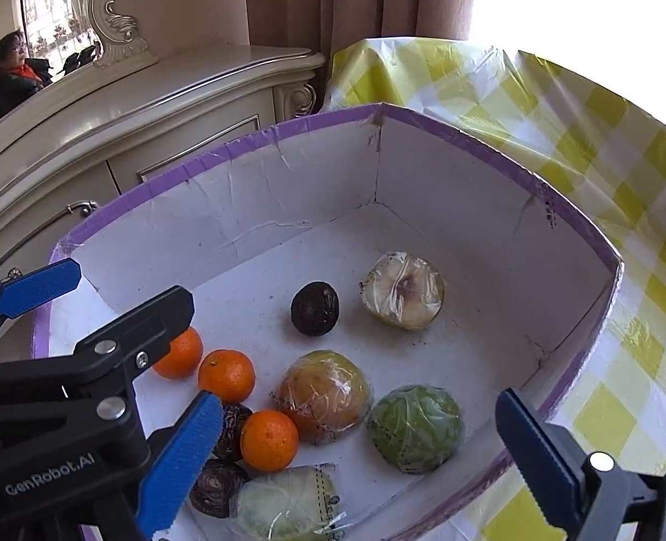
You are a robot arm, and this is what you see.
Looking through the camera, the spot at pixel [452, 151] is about 25.1 cm away.
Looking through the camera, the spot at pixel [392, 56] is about 27.2 cm away.
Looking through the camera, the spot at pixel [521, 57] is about 37.3 cm away.
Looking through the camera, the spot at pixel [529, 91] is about 37.0 cm away.
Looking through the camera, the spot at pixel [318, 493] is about 15.0 cm away.
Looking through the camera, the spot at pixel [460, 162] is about 24.9 cm away.
